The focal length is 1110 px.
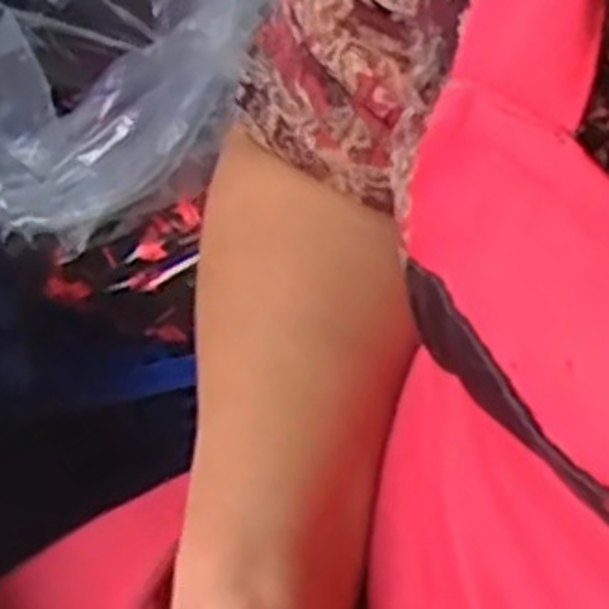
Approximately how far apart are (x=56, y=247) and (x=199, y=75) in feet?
0.493

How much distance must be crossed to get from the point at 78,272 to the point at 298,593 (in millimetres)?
483

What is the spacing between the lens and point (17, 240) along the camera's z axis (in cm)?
71.3

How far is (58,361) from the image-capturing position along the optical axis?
734 millimetres

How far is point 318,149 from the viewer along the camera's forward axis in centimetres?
36.9

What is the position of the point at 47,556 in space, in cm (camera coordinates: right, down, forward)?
(-10.7, 10.4, 46.4)

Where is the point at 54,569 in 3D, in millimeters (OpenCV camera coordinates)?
(-102, 108, 455)

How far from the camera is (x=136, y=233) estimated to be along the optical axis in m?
0.724

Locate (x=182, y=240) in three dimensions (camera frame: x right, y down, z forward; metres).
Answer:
(-0.080, -0.042, 0.730)

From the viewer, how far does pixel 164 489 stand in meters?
0.474

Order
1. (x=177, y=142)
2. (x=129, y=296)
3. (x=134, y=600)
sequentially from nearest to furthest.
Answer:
(x=134, y=600)
(x=177, y=142)
(x=129, y=296)

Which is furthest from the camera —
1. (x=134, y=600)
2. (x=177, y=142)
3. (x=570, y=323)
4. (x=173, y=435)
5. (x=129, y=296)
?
(x=173, y=435)

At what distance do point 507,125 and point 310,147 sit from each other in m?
0.167

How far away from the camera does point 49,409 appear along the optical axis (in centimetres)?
73.9

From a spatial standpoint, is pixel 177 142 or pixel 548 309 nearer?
pixel 548 309

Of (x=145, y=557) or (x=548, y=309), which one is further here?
(x=145, y=557)

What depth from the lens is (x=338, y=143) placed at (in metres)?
0.360

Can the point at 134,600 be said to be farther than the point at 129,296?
No

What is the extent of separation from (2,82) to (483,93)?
545 mm

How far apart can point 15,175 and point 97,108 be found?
0.064 meters

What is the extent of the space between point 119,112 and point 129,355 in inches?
7.31

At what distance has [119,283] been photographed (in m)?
0.734

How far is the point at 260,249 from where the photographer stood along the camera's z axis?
1.218 feet
